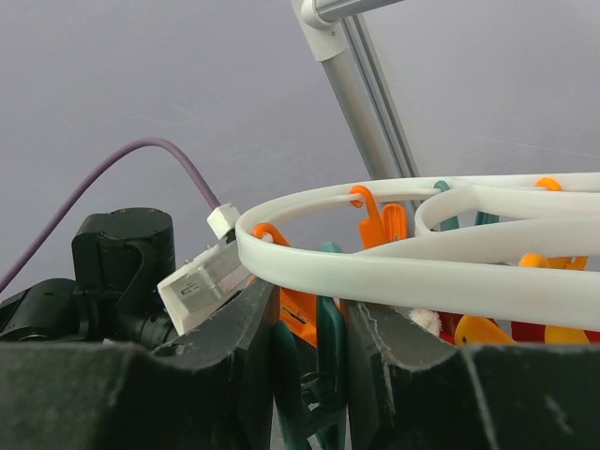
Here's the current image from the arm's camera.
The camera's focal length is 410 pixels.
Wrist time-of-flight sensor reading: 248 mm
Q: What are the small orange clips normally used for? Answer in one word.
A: Holding
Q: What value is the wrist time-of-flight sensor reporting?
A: The wrist time-of-flight sensor is reporting 248 mm.
Q: Quick one: depth of the teal clip located at (329, 328)?
A: The teal clip located at (329, 328) sits 11.4 centimeters from the camera.
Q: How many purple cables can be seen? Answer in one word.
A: One
Q: Give me the range from the camera to the point at (166, 260).
A: The range from the camera to the point at (166, 260) is 31.5 centimeters.
Q: The point at (358, 398) — depth?
A: The point at (358, 398) lies at roughly 9.0 centimeters from the camera.
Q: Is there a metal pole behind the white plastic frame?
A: Yes, a metal pole stands behind the white plastic frame.
Q: Which is further off, the point at (476, 102) or the point at (338, 370)?
A: Of the two, the point at (476, 102) and the point at (338, 370), the farther is the point at (476, 102).
